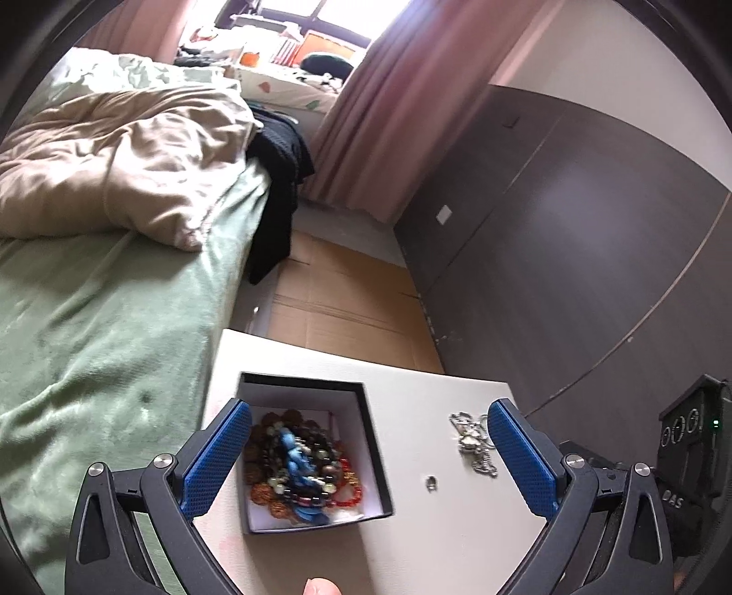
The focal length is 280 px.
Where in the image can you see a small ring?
(431,482)

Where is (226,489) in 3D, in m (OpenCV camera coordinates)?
(-0.109, 0.132, 0.167)

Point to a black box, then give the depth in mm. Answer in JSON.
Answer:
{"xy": [370, 441], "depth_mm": 205}

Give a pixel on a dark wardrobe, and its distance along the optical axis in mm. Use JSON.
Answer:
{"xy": [572, 219], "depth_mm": 671}

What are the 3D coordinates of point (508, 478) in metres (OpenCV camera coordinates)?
(0.188, 0.216, 0.299)

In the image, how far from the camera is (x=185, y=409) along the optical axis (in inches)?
7.78

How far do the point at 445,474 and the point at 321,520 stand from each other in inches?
6.49

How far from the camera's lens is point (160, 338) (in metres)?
0.215

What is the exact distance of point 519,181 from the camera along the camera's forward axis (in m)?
0.888

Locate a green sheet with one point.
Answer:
(105, 328)

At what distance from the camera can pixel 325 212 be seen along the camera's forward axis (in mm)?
1526

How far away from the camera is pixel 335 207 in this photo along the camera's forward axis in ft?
5.120

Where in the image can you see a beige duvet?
(120, 156)

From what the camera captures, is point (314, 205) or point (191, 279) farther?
point (314, 205)

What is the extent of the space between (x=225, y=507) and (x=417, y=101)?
163.5cm

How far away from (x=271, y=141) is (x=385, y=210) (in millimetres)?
1110

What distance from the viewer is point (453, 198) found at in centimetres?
126.1

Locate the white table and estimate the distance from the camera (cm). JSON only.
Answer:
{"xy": [426, 540], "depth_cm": 20.7}

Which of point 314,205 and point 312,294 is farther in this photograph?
point 314,205

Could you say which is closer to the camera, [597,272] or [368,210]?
[597,272]

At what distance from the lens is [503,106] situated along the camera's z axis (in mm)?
990

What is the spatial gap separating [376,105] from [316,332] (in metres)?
1.143

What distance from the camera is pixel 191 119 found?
1.268 ft
